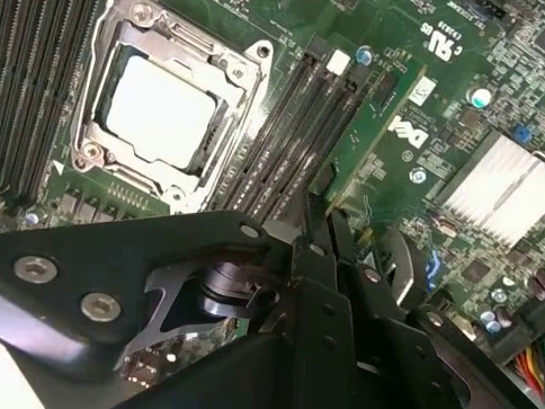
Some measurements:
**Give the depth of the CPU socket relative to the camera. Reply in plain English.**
The z-distance from the camera to the CPU socket is 20.2 cm.

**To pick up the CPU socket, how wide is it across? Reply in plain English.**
A grasp on the CPU socket requires a jaw opening of about 7.5 cm.

